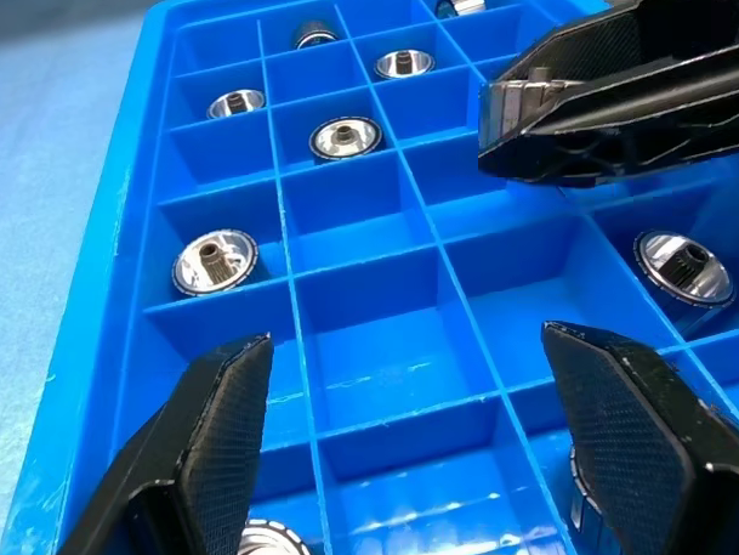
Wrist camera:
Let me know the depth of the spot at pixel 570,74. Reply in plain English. The estimated depth of the spot at pixel 570,74 from the camera is 0.155 m.
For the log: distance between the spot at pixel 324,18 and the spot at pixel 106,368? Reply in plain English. The segment joining the spot at pixel 324,18 and the spot at pixel 106,368 has a length of 0.238 m.
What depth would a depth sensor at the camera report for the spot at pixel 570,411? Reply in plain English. From where the picture was taken, the spot at pixel 570,411 is about 0.095 m away.
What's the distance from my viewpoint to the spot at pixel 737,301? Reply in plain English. The range from the camera to the spot at pixel 737,301 is 0.164 m.
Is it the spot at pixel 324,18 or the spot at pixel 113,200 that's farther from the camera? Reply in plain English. In terms of distance to the camera, between the spot at pixel 324,18 and the spot at pixel 113,200 the larger belongs to the spot at pixel 324,18.
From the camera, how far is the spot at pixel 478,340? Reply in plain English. The spot at pixel 478,340 has a depth from the camera of 0.141 m.
